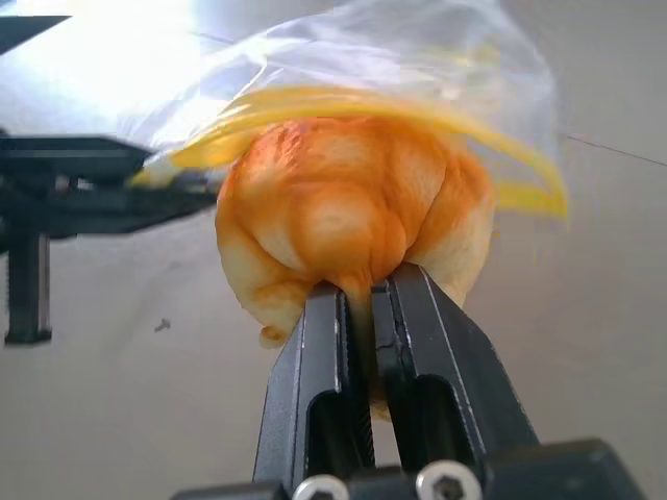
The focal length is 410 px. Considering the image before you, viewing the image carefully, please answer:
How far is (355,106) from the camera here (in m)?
0.102

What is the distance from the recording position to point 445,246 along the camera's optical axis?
0.318 ft

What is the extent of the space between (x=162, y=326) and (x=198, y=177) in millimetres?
89

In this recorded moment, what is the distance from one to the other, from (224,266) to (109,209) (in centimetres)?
5.9

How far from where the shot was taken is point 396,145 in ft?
0.307

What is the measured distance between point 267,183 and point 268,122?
2.1 cm

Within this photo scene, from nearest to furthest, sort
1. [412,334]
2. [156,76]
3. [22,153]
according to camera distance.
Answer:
[412,334] → [22,153] → [156,76]

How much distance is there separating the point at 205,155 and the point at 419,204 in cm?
6.3

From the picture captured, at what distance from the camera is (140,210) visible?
5.38 inches

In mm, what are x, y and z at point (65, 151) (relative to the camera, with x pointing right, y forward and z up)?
(-89, 134, 32)

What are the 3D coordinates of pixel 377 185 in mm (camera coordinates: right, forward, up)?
(10, 88, 13)

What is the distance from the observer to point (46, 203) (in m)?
0.137

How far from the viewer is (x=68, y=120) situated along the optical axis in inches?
14.53

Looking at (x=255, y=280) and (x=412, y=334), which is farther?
(x=255, y=280)

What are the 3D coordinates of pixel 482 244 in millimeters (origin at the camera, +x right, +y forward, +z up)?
(39, 105, 1)

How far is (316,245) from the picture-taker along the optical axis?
83mm

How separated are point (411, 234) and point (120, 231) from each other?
4.06 inches

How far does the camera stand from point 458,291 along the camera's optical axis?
10.5 centimetres

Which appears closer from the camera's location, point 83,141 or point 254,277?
point 254,277

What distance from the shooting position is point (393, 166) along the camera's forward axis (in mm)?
91

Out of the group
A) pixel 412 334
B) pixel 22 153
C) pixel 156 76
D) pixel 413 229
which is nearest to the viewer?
pixel 412 334
